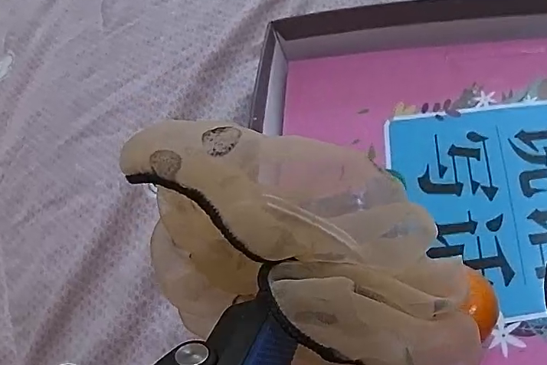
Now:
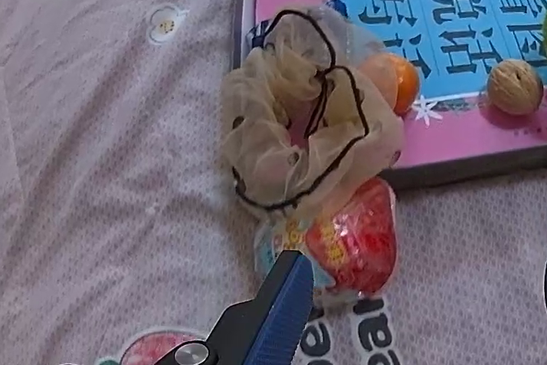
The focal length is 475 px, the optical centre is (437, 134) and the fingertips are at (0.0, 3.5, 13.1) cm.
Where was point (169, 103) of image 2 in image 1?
[169, 291]
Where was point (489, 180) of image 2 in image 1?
out of view
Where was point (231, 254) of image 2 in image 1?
out of view
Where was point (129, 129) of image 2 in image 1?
[124, 319]
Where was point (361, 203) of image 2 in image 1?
out of view
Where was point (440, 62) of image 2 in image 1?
[528, 260]
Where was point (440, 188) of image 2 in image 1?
out of view
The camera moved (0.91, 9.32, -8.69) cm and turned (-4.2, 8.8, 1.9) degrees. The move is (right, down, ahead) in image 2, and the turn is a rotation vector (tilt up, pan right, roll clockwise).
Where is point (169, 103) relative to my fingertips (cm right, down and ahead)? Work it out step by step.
Match in image 1: (169, 291)
Lens distortion: too large to triangulate
Depth ≈ 28.0 cm
Right of the camera ≈ -17.9 cm
Down from the camera ≈ -2.1 cm
Offset = (right, down, depth) - fingertips = (-17.9, -2.1, 28.0) - (0.0, 3.5, 13.1) = (-17.9, -5.6, 14.9) cm
Between the fingers? no
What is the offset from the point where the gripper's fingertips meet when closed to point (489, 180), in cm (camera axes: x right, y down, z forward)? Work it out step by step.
Match in image 1: out of view, so can't triangulate
Depth ≈ 28.7 cm
Right of the camera = (x - centre x) * depth / focal length = (489 - 437) * 28.7 / 475 = 3.1 cm
Down from the camera = (y - centre y) * depth / focal length = (180 - 134) * 28.7 / 475 = 2.8 cm
Offset = (right, down, depth) - fingertips = (3.1, 2.8, 28.7) - (0.0, 3.5, 13.1) = (3.1, -0.7, 15.6) cm
Between the fingers? no
